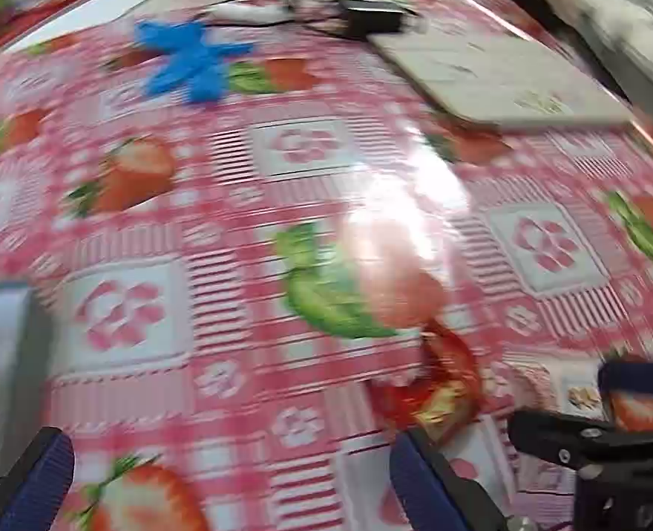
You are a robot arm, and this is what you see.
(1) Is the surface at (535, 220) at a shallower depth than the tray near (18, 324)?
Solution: no
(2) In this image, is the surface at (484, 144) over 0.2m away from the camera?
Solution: yes
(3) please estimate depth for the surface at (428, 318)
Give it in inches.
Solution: It's 8.6in away.
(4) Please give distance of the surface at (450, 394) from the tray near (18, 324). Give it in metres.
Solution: Around 0.180m.
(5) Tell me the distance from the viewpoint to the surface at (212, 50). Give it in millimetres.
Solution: Around 385mm.
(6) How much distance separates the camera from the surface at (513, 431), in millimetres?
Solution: Somewhere near 157mm.
